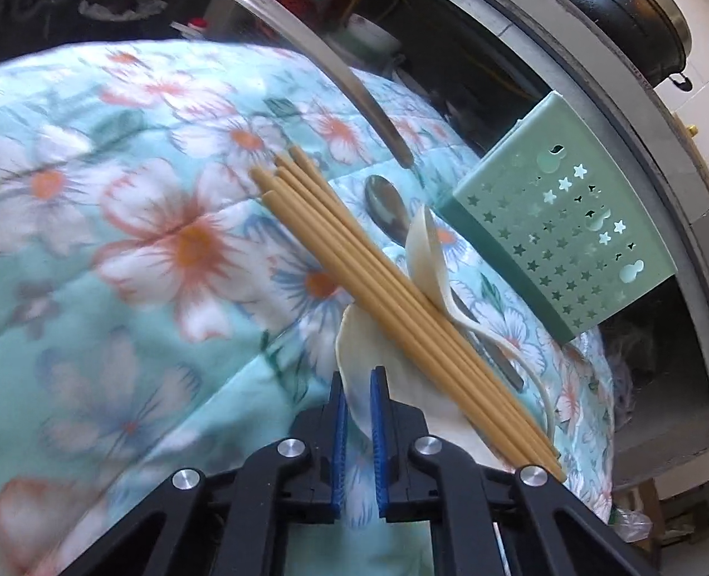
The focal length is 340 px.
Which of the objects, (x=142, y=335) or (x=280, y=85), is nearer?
(x=142, y=335)

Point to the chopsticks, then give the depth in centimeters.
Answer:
[387, 292], 14.1 centimeters

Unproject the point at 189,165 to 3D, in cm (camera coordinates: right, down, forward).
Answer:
(-6.3, -4.7, 11.5)

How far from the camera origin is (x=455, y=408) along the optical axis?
142 millimetres

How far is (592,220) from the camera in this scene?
0.702 ft

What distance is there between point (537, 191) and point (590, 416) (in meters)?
0.215

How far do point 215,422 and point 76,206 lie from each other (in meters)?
0.079

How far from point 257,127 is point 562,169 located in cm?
20.8

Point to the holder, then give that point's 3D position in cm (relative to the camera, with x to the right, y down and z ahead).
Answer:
[565,219], at (16.2, -5.4, 22.5)

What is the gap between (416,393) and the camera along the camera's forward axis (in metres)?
0.133

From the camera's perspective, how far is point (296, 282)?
12.4 cm

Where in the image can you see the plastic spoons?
(426,259)

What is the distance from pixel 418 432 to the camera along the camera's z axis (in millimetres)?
86

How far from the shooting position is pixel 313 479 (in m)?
0.069

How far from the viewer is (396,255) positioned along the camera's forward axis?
187mm

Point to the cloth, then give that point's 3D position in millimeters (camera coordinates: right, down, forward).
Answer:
(81, 276), at (-74, -4, 71)

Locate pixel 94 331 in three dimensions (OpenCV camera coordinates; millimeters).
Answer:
(-66, 11, 68)

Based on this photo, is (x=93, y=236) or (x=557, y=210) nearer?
(x=93, y=236)

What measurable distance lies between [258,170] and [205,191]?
0.029m

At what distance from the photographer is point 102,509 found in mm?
49

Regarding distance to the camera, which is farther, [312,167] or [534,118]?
[534,118]

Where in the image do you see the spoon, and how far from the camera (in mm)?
(387, 204), 209 mm
